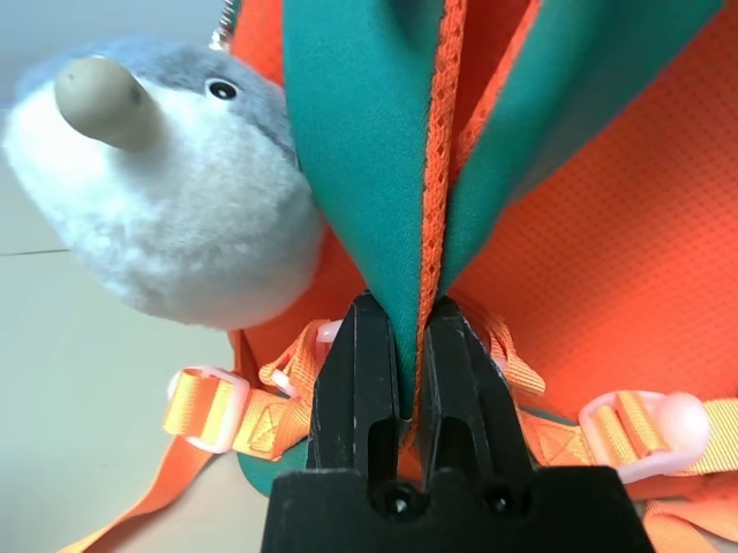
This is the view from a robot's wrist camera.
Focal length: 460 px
the surface at column 600, row 66 depth (millimeters) = 76
the surface at column 537, row 225 distance from lens (millimeters) = 129
lens-to-surface at column 177, row 415 distance (millimeters) = 163
less depth (the surface at column 487, row 135 vs the surface at column 526, row 479) = surface at column 526, row 479
estimated depth of the surface at column 679, row 224 (millimeters) = 125
the surface at column 544, row 293 distance from viewpoint (millimeters) = 140
